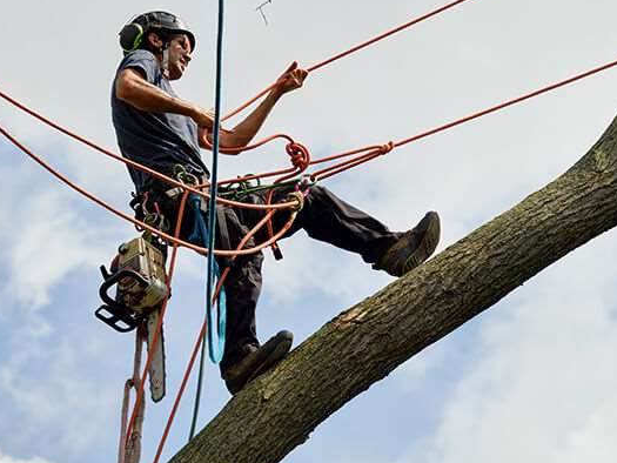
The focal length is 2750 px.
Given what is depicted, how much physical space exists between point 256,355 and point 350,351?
39cm

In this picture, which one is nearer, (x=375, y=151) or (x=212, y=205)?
(x=212, y=205)

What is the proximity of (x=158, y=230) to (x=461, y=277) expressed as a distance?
1.17m

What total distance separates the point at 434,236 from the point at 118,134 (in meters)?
1.04

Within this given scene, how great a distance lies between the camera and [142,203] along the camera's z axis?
8301mm

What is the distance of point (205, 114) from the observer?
7.91 m

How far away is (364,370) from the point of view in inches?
274

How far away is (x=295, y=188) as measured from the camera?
8444mm

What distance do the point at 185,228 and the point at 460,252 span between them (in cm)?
128

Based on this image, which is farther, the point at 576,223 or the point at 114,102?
the point at 114,102

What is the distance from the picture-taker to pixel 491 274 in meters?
7.07

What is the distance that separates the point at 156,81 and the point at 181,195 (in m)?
0.60

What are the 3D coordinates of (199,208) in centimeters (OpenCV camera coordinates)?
(-32, -7, 804)

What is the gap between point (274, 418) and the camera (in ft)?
22.6

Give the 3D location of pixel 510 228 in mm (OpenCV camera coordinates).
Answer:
(525, -8, 7152)

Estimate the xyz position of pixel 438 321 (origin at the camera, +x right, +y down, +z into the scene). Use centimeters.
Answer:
(33, 23, 706)

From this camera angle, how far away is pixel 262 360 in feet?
23.7

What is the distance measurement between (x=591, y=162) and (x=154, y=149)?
5.20 feet

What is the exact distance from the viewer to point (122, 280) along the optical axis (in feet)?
25.0

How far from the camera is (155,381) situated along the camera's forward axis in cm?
767

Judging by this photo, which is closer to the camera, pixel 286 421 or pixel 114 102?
pixel 286 421
